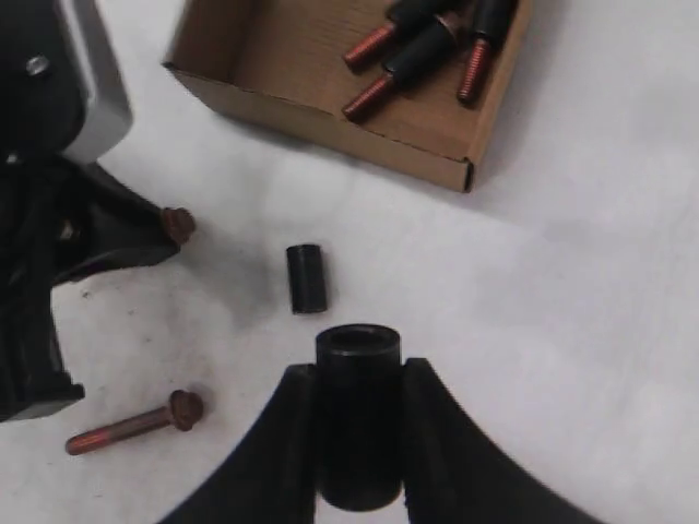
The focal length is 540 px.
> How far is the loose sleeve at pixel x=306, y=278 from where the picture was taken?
around 25.8 cm
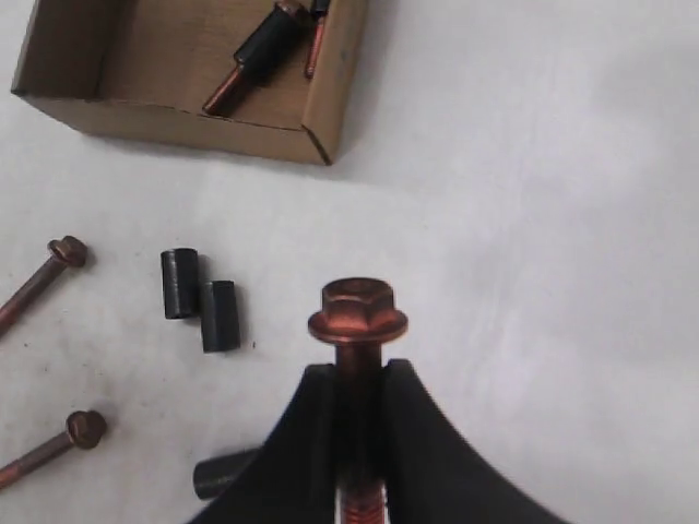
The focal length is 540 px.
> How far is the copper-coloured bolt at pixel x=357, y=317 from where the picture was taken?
around 10.2 cm
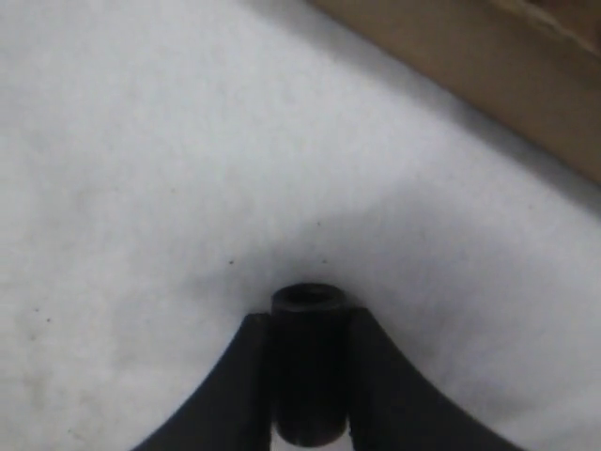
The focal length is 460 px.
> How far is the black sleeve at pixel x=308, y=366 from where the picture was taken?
around 10.1 cm
